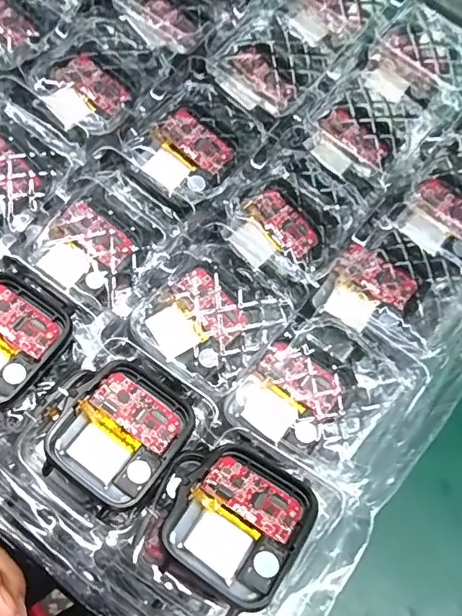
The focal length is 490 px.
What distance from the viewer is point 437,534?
25.7cm

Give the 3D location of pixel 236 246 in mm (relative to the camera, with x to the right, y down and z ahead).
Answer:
(-2, -19, 191)

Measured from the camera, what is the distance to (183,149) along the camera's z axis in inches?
8.42

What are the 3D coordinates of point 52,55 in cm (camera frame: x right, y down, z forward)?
(-7.9, -10.1, 21.3)

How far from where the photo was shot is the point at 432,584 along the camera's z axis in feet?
0.804

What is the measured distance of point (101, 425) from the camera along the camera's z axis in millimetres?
151

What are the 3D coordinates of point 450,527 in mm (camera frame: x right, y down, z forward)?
(108, 119, 260)

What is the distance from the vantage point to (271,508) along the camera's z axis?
146 mm

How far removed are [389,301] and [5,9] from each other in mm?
205

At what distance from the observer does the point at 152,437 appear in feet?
0.503

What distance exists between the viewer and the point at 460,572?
0.252 meters

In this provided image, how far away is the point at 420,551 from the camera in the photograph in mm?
251

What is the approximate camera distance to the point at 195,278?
7.39 inches
